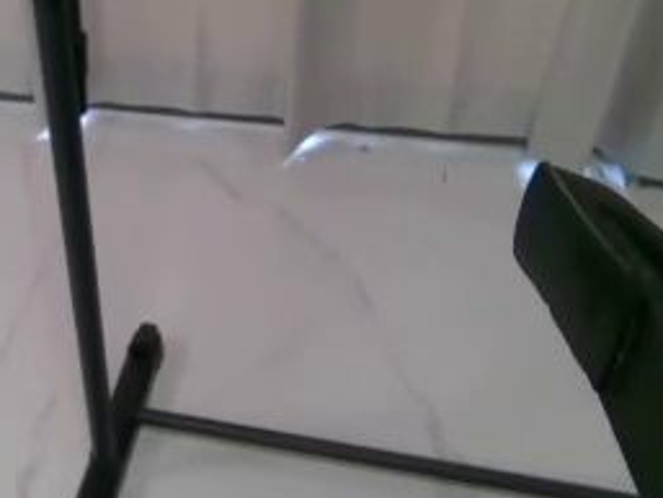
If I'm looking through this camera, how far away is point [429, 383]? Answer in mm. 1044 mm.
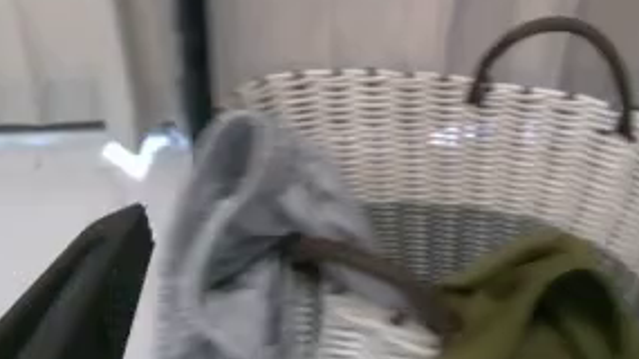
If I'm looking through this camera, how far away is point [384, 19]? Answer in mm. 1327 mm.
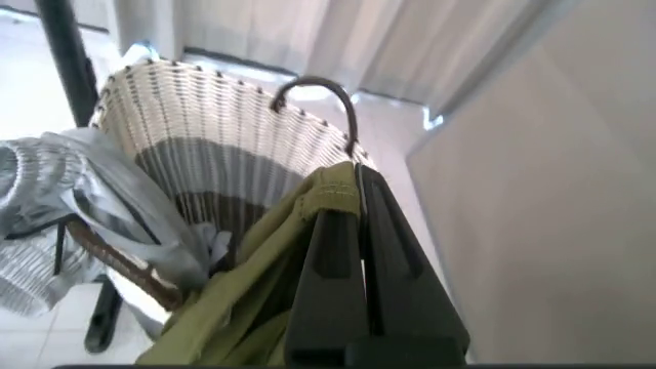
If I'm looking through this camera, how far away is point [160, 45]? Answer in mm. 1040 mm.
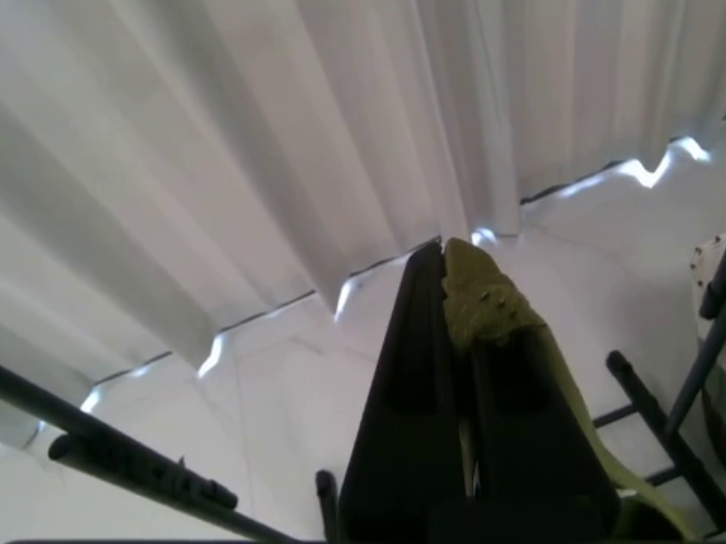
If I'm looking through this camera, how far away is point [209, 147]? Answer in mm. 1037 mm.
